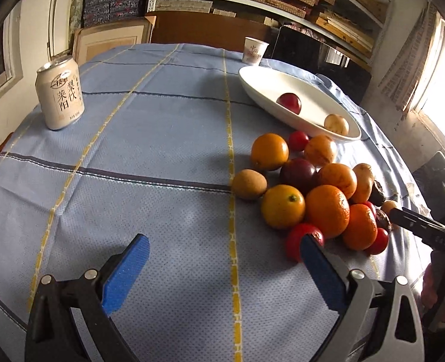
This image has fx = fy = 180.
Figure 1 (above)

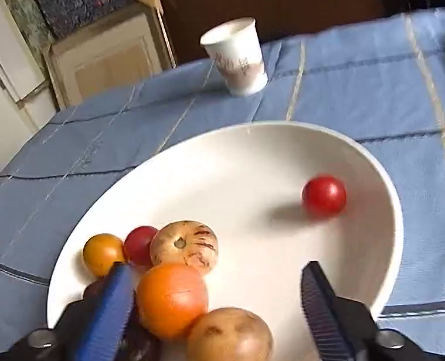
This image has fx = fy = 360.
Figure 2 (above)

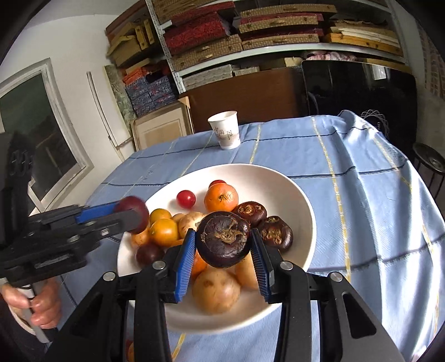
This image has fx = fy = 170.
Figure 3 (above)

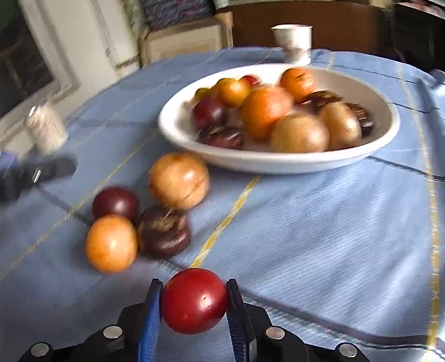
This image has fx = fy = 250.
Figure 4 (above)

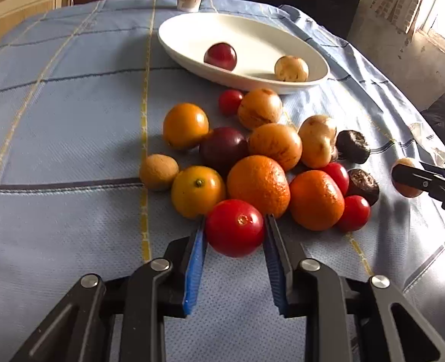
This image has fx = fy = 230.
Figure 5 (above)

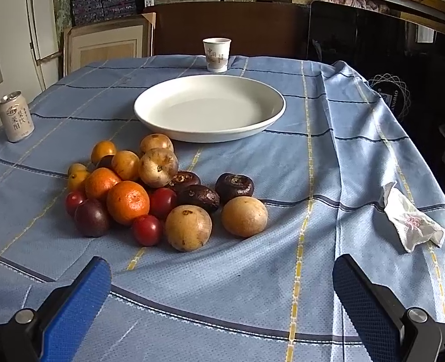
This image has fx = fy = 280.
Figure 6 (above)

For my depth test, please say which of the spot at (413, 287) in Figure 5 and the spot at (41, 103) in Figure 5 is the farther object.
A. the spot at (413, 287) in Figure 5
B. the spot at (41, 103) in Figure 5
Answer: B
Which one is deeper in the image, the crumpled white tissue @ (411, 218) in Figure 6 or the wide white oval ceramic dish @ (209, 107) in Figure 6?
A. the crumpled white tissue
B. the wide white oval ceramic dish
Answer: B
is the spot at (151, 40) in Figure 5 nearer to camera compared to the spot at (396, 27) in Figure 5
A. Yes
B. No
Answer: A
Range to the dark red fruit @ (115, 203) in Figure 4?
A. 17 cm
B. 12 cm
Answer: A
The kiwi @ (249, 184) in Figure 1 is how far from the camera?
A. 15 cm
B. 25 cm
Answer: A
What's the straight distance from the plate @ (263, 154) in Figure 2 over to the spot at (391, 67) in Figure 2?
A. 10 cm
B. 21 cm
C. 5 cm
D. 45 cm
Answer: B
